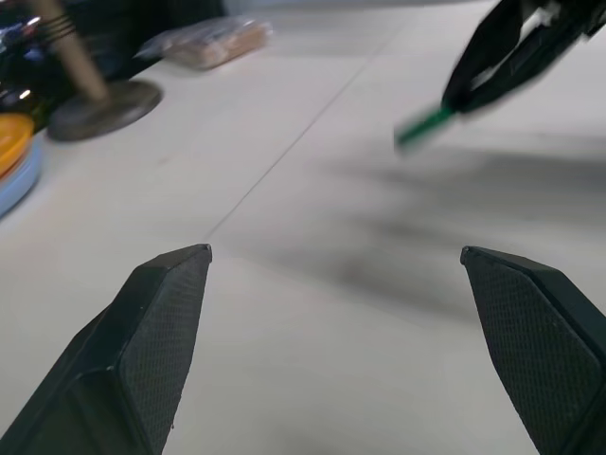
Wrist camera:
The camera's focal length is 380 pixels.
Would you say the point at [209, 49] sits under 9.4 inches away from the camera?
Nope.
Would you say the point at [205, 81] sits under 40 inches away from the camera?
Yep.
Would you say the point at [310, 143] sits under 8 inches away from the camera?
Nope.
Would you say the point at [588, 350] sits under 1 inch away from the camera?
Nope.
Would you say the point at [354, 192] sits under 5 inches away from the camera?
Nope.
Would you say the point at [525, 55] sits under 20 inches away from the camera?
Yep.
